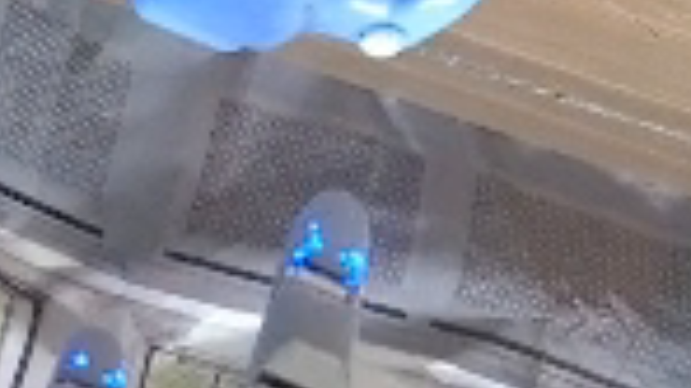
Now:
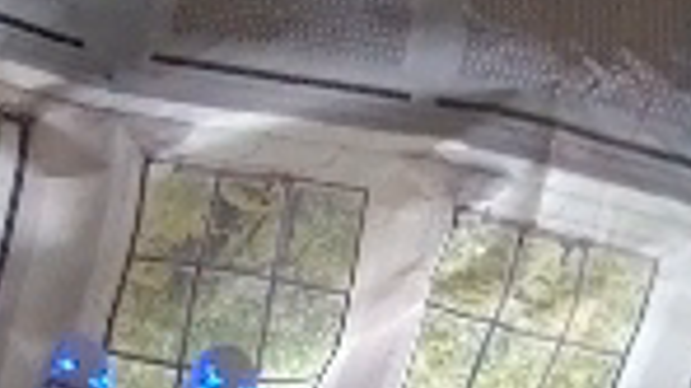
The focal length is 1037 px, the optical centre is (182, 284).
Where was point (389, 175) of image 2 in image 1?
out of view
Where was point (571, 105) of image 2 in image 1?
[558, 340]
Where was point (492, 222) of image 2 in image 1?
out of view
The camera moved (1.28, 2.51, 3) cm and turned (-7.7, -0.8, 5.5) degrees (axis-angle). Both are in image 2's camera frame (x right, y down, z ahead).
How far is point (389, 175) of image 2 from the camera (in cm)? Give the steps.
Match in image 1: out of view, so can't triangulate
Depth by eye ≈ 73.8 cm
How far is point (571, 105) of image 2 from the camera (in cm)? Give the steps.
Match in image 1: (558, 340)
Lens distortion: small, but non-square pixels can throw off triangulation
Depth by eye ≈ 73.7 cm
